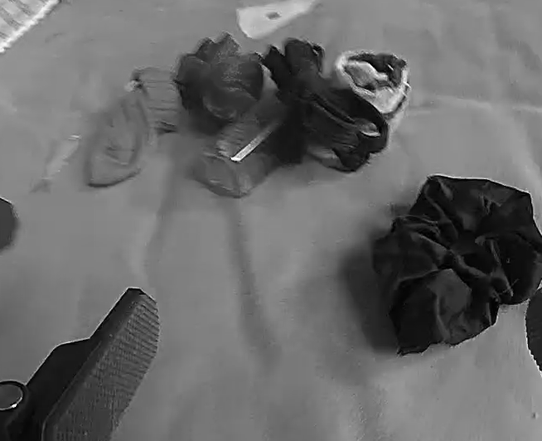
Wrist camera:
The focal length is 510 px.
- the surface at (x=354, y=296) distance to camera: 22.5 cm.
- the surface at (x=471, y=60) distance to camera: 31.6 cm.
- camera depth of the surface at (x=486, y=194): 21.2 cm.
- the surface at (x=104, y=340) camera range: 9.7 cm.
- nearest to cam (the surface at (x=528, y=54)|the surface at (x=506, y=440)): The surface at (x=506, y=440).
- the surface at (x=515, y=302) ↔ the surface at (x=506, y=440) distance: 5.8 cm.
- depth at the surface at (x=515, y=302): 19.0 cm.
